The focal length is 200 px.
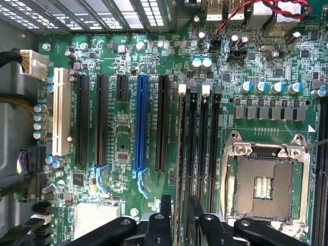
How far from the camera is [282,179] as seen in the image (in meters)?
0.182

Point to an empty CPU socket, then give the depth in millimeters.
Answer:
(264,177), 185 millimeters

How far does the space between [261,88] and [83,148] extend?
177 millimetres

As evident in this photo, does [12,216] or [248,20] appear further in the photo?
[12,216]

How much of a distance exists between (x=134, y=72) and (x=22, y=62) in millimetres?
101

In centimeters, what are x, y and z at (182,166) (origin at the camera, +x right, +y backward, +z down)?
(1.8, -19.4, 4.0)

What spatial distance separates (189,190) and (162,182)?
27 millimetres

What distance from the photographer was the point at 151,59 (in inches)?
7.75

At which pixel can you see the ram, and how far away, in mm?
(181, 154), 193 mm

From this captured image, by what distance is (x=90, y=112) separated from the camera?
205 mm

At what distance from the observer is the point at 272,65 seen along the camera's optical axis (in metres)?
0.182

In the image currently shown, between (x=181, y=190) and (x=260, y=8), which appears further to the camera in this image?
(x=181, y=190)

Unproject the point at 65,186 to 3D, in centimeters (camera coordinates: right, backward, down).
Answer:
(-10.4, -21.3, 6.5)

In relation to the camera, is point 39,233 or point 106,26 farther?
point 39,233

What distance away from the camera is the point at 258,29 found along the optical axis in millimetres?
180

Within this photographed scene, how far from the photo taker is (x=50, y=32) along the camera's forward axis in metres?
0.204

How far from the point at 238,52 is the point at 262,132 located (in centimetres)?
7.6

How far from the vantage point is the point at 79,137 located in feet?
0.655

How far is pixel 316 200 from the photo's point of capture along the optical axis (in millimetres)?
179
